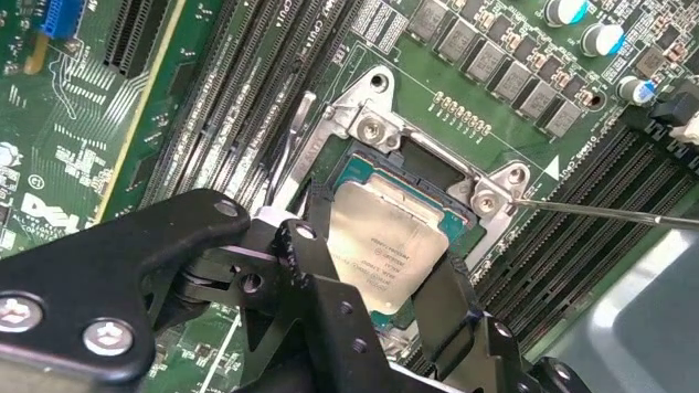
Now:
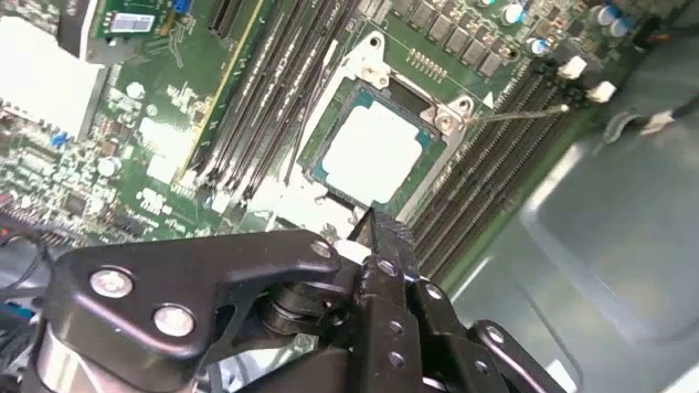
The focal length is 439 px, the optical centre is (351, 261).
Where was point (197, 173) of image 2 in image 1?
hidden
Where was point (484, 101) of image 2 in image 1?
[546, 169]
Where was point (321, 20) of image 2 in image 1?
[293, 47]
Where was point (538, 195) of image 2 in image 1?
[616, 300]
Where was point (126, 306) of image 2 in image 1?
on the gripper
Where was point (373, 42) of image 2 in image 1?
[377, 82]
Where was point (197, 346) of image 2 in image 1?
on the gripper
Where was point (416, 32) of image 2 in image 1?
[446, 66]
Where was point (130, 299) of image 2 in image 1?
on the gripper
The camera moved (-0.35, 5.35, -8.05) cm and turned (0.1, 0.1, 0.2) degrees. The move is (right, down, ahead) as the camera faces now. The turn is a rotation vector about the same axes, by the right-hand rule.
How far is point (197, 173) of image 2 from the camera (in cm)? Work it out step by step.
Match in image 1: hidden, so can't triangulate
Estimated depth ≈ 23.2 cm
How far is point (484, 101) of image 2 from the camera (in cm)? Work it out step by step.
Match in image 1: (546, 169)
Lens distortion: small
Without the rotation = (546, 169) rotated by (-0.1, -0.1, -0.2) degrees = (545, 169)
Shift in y = 169 − 101 = 68 px
Pixels from centre = 169 − 261 = -92 px
Depth = (focal length × move down − pixels from centre × move ahead) ÷ shift = (439 × 5.35 − (-92) × (-8.05)) ÷ 68 = (2348.65 − 740.6) ÷ 68 = 1608.05 ÷ 68 = 23.6 cm
